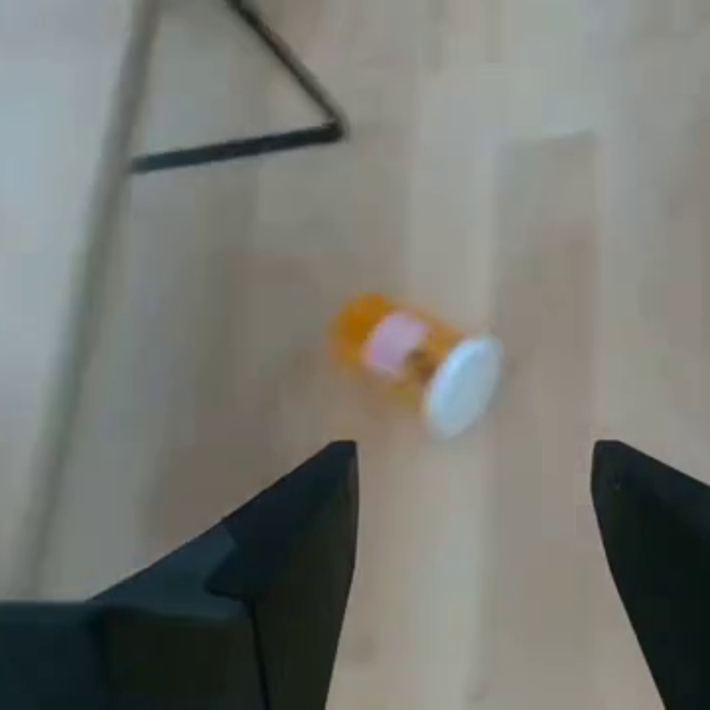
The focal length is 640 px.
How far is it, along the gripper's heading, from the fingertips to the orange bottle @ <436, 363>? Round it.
Still 15 centimetres.

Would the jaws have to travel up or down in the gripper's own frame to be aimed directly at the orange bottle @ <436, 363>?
Go down.

